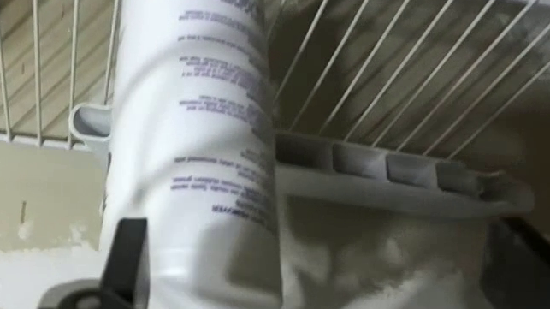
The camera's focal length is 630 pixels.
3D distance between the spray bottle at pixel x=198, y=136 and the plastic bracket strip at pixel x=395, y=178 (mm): 316
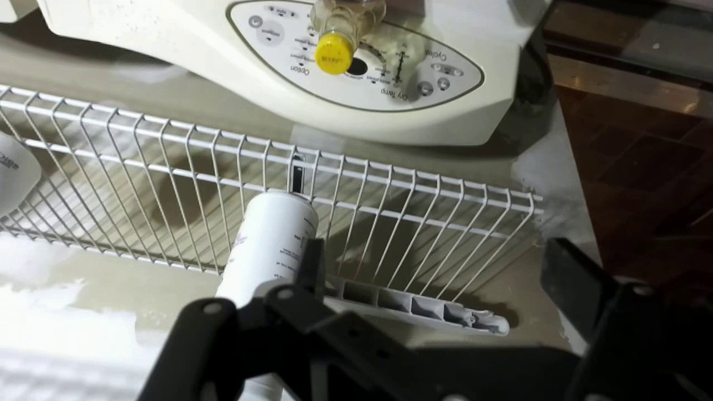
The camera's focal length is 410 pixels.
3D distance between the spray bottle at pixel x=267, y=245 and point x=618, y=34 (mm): 1487
